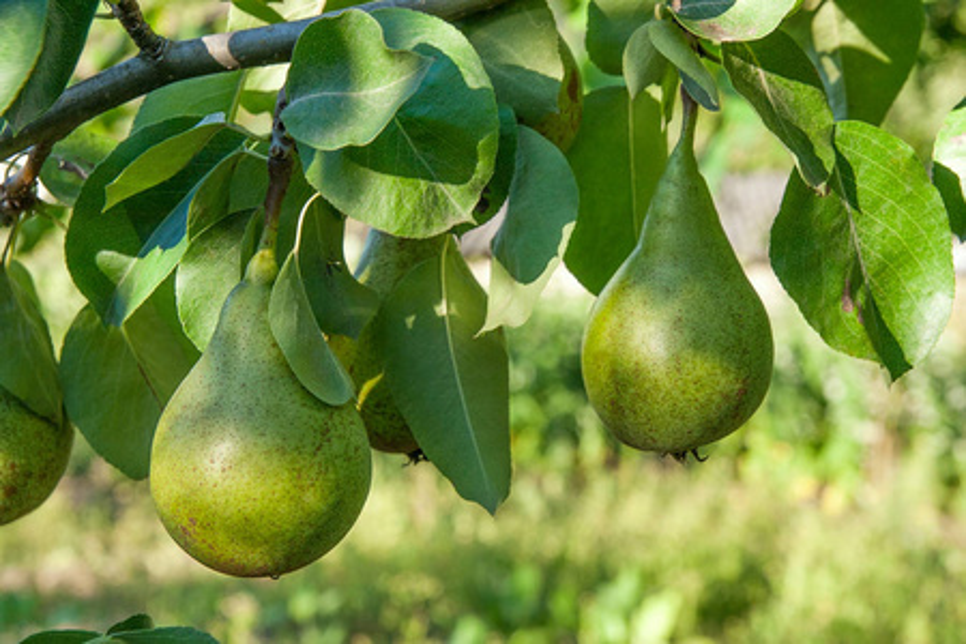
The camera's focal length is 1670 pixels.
Prompt: What distance separates the pear at pixel <677, 327> from the camera, in cm? No need to be exact. Tell me briefly.
Response: 53 centimeters from the camera.

Prompt: Tell me how far into the scene the pear stem at pixel <277, 174> sits, measured from the camera. In cm, please. No need to be exact. Tell me briefly.
Response: 51 centimeters or so.

Prompt: Please report the distance between the lens and the green leaf at pixel <449, 374>. In cm, please. No need to be exact. Tell me briefly.
Response: Depth: 55 centimeters.

Prompt: In the actual world, the pear at pixel <677, 327> is how far from the green leaf at pixel <449, 374>, in cm? No need to be exact. Tell me briefly.
Response: Estimated: 8 centimeters.

Prompt: what is distance of the spot at pixel <277, 144> to the camera
In cm, please. No need to be exact. Answer in a sentence.
Response: It's about 51 centimeters away.

Prompt: I'd like the distance from the camera to the spot at pixel <271, 342>. In cm, please. No need to be exact. Tell me briefly.
Response: Somewhere near 50 centimeters.

Prompt: need distance the spot at pixel <458, 445> to the pear stem at pixel <277, 174>
In cm, please. No need to be exact. Answer in a sentence.
Response: I'd say 11 centimeters.

Prompt: The spot at pixel <458, 445> is how far from the camera, in cm? No need to be exact. Tell me briefly.
Response: 54 centimeters, roughly.

